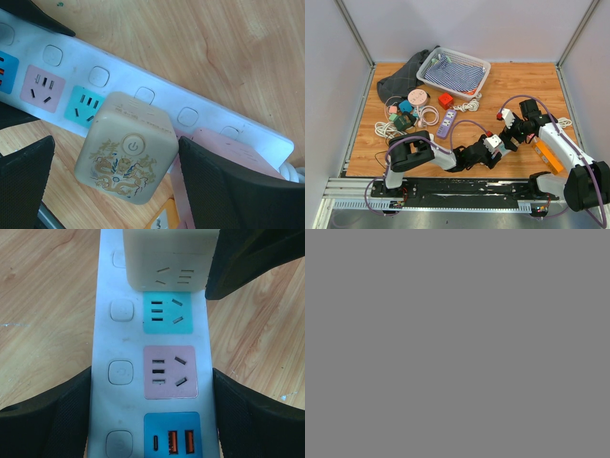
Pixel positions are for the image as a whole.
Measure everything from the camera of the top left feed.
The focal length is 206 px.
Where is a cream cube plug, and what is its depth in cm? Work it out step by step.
Pixel: (126, 148)
Edges: (88, 131), (169, 166)
Apparent size = sqrt((169 - 88)**2 + (166 - 131)**2) = 88 px
Real size ~ 5.5 cm
Depth = focal length * real size / apparent size = 206 * 5.5 / 88 = 12.9 cm
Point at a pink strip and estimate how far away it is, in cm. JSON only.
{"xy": [228, 152], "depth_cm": 14.3}
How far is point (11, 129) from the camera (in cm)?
22.7
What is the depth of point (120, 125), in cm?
12.1
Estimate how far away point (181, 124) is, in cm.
17.9
